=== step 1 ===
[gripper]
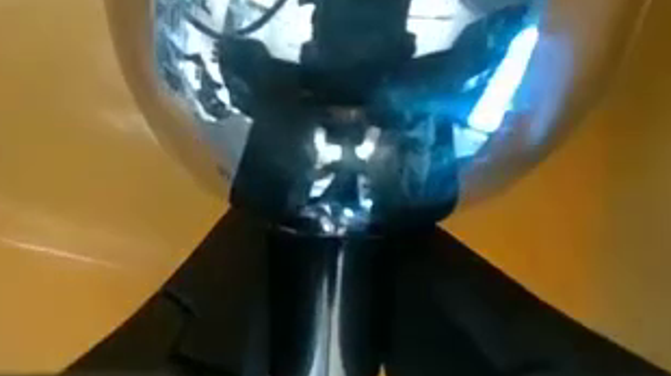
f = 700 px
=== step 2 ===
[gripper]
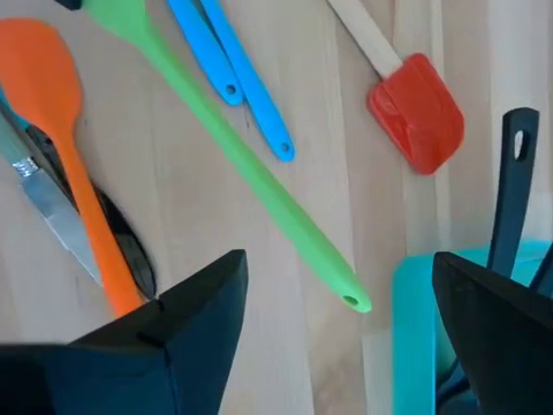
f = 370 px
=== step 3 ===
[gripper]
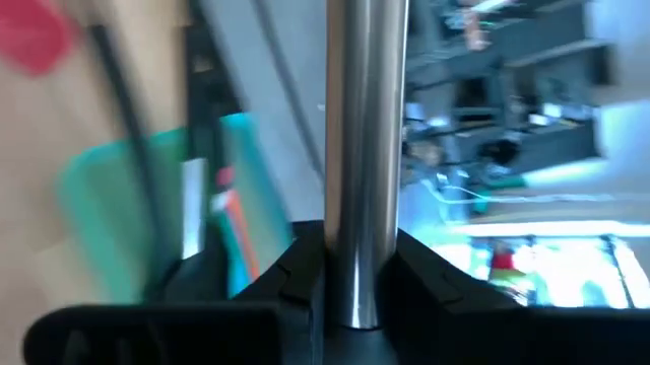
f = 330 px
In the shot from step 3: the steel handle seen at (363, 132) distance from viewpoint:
7.5 centimetres
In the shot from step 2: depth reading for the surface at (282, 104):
27.8 centimetres
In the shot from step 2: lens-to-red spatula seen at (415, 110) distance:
29.1 centimetres
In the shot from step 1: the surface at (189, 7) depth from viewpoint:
7.3 centimetres
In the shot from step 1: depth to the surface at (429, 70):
7.7 centimetres
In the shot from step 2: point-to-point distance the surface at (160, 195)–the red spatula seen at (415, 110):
20.5 centimetres
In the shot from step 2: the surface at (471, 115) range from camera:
31.3 centimetres
